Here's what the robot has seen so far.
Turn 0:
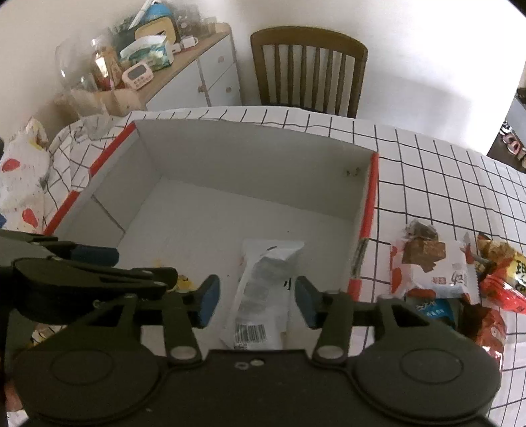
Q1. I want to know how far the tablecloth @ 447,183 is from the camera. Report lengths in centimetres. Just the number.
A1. 28.9

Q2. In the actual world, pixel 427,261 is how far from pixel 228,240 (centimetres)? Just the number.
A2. 20.8

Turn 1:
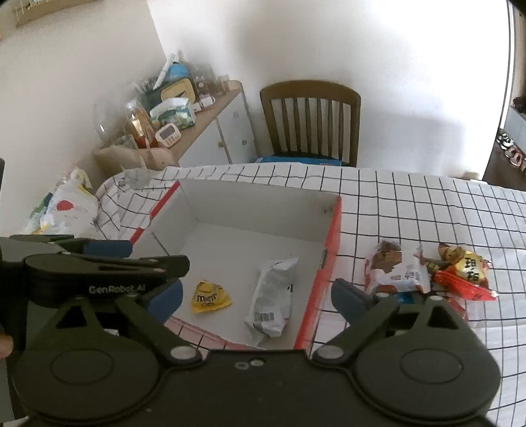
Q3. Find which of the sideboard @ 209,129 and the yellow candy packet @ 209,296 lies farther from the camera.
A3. sideboard

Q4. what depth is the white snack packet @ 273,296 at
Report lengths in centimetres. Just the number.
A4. 31.3

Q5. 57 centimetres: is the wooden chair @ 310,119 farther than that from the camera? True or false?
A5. True.

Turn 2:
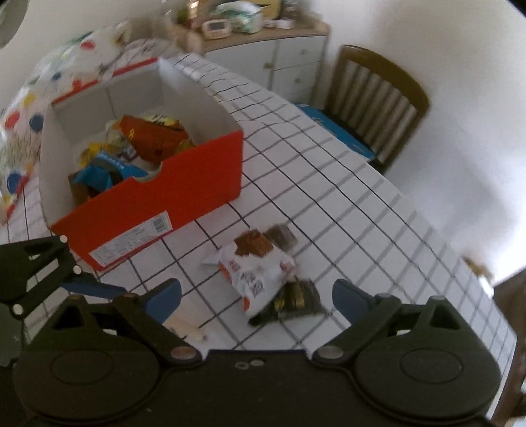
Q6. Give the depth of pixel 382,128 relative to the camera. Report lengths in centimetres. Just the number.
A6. 83.6

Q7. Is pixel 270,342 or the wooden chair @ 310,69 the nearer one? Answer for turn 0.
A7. pixel 270,342

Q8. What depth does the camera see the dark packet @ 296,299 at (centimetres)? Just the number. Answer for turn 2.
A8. 21.4

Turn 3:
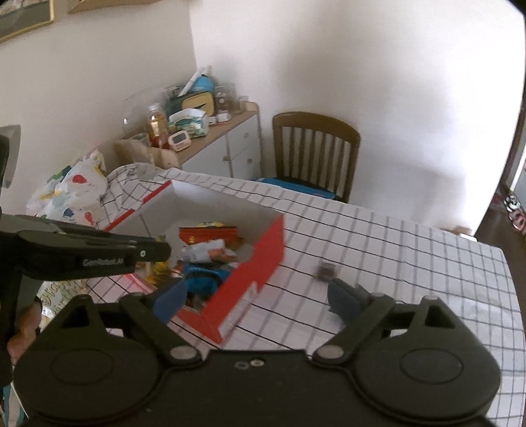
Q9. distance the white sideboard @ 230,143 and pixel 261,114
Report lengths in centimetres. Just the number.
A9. 30.0

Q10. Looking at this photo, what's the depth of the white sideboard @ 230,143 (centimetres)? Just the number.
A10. 99.4

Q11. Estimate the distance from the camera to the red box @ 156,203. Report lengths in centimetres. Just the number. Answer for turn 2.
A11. 22.5

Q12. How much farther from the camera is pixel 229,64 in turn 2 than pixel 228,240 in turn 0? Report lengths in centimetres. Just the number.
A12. 36.6

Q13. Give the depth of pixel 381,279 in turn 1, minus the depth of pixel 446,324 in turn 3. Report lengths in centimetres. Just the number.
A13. 22.4

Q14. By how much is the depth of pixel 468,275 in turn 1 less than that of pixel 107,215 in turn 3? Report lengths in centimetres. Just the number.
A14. 36.0

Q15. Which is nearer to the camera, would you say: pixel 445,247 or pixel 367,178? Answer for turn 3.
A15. pixel 445,247

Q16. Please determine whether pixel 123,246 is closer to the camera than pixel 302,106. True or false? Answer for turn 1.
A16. True.

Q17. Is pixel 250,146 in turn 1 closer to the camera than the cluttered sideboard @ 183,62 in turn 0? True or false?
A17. False.

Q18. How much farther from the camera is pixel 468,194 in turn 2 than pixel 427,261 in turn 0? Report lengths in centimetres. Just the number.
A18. 52.8

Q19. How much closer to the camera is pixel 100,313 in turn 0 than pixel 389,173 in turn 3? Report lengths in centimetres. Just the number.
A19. 99.5

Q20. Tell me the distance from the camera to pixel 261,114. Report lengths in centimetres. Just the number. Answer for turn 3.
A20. 117.2

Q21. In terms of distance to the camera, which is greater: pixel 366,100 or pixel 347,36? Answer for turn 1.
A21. pixel 366,100

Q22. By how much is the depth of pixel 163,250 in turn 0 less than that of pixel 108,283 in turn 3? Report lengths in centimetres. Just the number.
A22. 14.7

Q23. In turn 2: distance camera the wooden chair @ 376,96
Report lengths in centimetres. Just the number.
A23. 80.8

